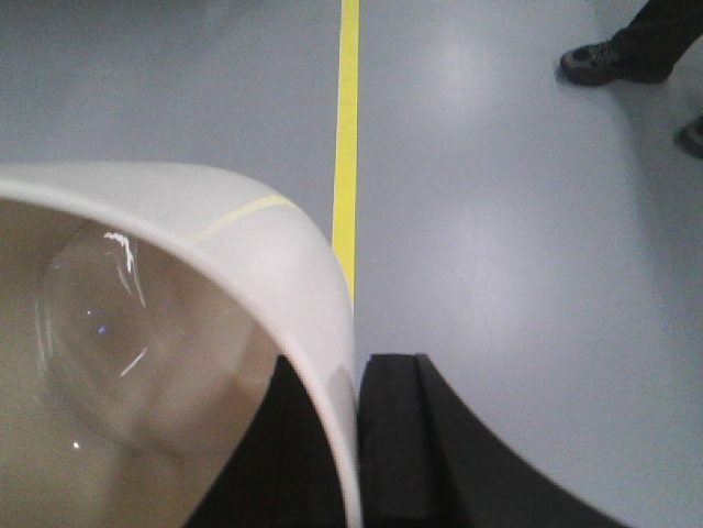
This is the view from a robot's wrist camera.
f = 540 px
* **line length the black shoe at column 599, row 57 to the surface at column 104, row 144:** 141 cm
* **sensor-to-surface at column 557, row 169 distance:** 142 cm
* **the surface at column 595, row 213–the surface at column 514, row 119 distance:** 37 cm
* **real distance the surface at column 36, row 345 to the surface at column 557, row 169:** 141 cm
